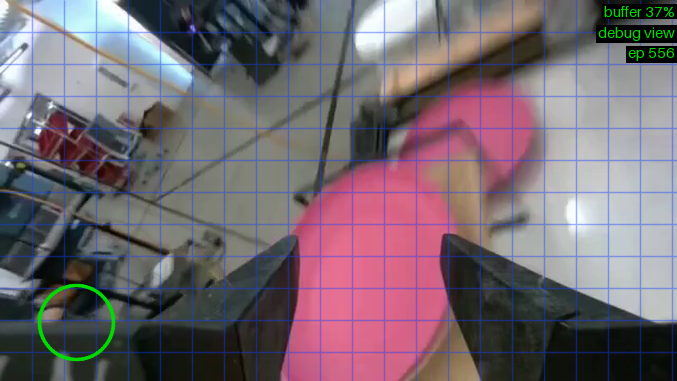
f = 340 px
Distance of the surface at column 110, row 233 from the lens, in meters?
2.42 meters

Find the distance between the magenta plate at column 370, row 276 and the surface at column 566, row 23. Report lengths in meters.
0.43 meters

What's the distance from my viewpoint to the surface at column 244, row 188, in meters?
2.81 meters

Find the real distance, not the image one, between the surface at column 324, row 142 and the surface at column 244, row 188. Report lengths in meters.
0.89 meters

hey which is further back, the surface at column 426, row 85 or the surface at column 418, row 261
the surface at column 426, row 85

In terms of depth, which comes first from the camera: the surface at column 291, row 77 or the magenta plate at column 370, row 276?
the magenta plate at column 370, row 276

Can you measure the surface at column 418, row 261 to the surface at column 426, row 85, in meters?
0.43 meters

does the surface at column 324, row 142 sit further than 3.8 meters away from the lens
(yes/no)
no

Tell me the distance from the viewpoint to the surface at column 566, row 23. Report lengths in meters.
0.45 meters

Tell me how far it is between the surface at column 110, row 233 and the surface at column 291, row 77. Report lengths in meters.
2.02 meters

